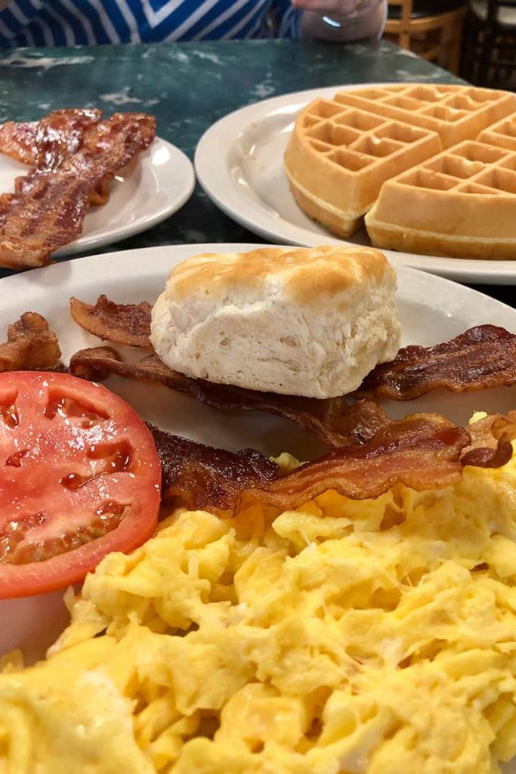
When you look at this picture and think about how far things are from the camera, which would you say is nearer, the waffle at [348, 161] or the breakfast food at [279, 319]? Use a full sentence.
Of the waffle at [348, 161] and the breakfast food at [279, 319], the lower depth value goes to the breakfast food.
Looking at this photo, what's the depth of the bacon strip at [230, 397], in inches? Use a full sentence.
The estimated depth of the bacon strip at [230, 397] from the camera is 11.8 inches.
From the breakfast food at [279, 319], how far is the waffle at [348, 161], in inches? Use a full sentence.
As the crow flies, the breakfast food at [279, 319] to the waffle at [348, 161] is 7.4 inches.
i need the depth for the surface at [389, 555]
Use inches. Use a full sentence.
The surface at [389, 555] has a depth from the camera of 9.8 inches.
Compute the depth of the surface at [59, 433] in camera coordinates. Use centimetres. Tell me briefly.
The surface at [59, 433] sits 28.2 centimetres from the camera.
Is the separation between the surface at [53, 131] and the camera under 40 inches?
yes
